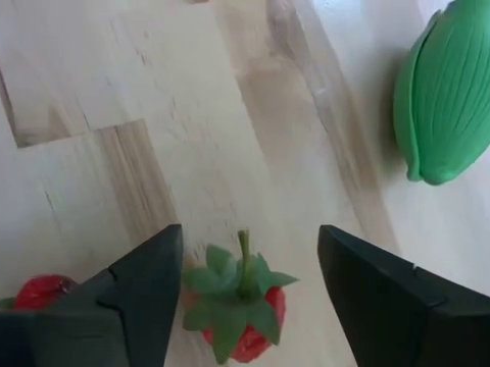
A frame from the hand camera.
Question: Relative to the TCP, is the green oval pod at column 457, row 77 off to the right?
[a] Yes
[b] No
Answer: [a]

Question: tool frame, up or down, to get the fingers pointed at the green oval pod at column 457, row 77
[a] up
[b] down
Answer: [a]

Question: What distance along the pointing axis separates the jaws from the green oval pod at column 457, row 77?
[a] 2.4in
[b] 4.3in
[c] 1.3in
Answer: [a]

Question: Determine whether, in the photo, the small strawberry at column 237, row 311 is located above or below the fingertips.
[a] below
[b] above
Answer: [a]

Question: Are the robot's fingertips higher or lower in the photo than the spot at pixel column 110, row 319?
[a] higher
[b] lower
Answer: [a]

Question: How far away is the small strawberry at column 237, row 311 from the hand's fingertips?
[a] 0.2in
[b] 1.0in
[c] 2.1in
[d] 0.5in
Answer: [b]

